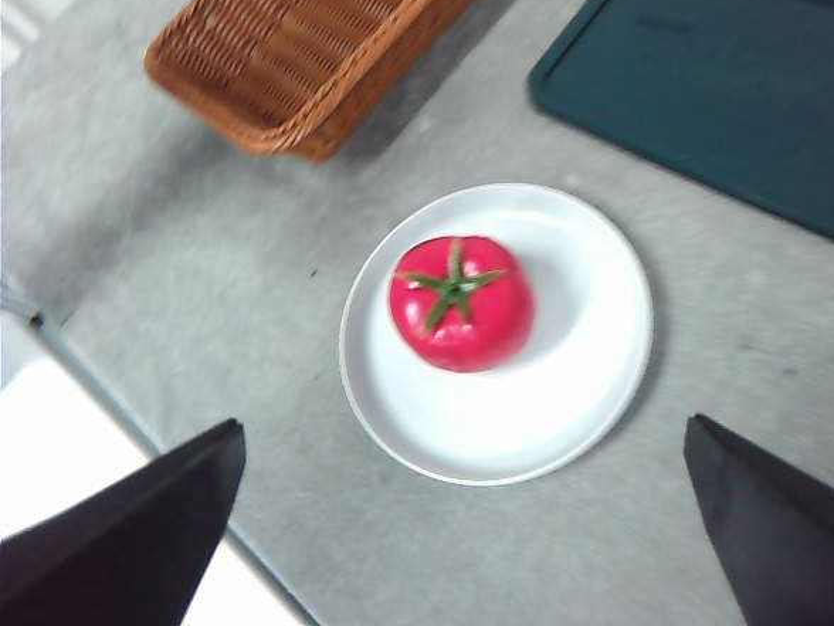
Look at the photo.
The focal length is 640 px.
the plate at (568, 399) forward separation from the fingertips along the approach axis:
20 centimetres
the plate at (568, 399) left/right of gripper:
right
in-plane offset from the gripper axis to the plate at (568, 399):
right by 6 centimetres / down by 12 centimetres
